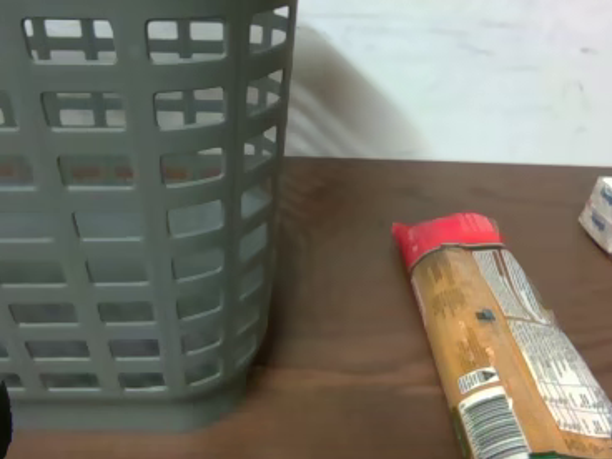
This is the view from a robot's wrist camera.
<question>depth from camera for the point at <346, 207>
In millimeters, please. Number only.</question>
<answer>526</answer>
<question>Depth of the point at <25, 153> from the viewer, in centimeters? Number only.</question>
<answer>18.4</answer>
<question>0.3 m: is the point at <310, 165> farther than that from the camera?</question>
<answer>Yes.</answer>
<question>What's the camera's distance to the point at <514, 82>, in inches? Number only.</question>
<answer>22.7</answer>
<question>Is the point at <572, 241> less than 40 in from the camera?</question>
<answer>Yes.</answer>
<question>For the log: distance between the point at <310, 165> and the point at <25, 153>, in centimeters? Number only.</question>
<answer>43.8</answer>
